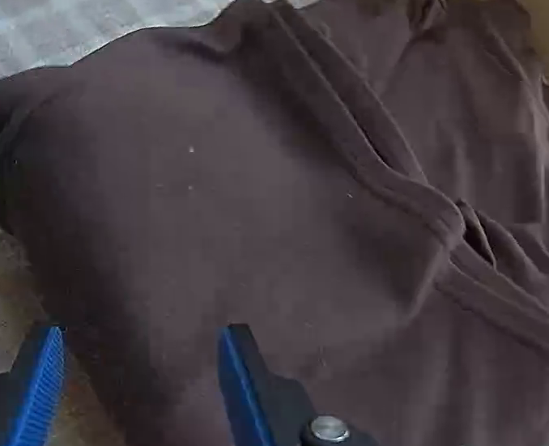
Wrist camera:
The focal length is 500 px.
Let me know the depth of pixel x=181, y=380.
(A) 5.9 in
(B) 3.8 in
A
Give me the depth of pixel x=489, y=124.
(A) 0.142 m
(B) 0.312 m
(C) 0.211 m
B
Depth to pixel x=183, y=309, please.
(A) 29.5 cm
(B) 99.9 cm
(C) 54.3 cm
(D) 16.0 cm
D
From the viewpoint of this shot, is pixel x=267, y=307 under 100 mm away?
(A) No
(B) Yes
A
